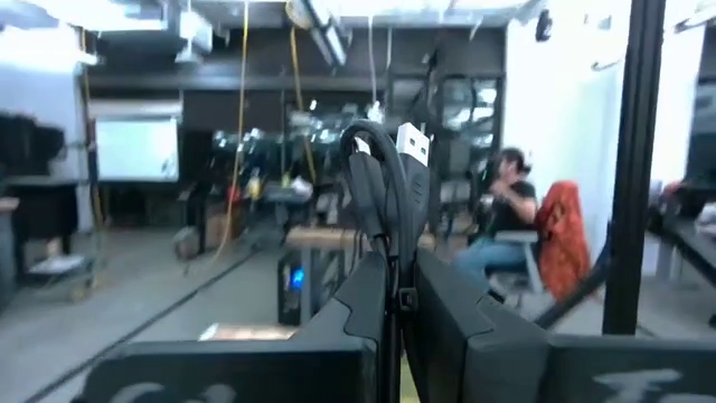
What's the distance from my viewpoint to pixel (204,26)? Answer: about 432.3 centimetres
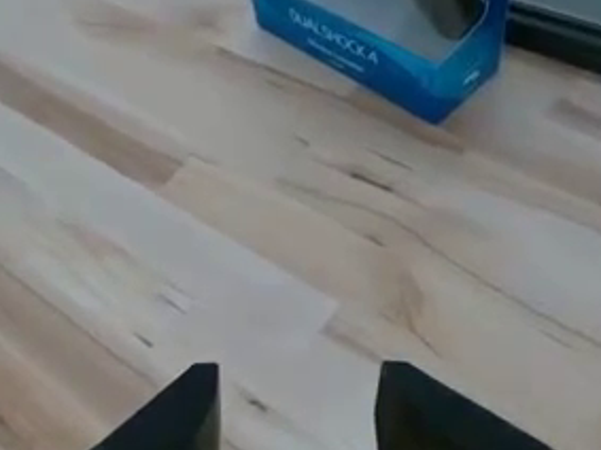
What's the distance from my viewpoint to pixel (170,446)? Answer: about 7.3 centimetres
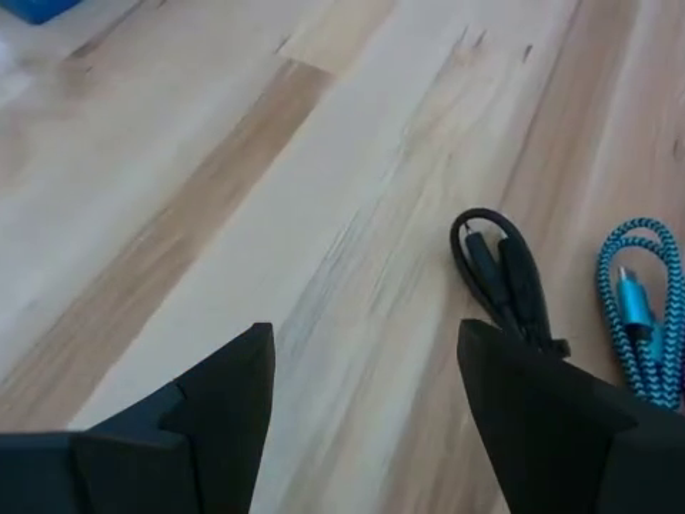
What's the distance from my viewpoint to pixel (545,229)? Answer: about 19.6 centimetres
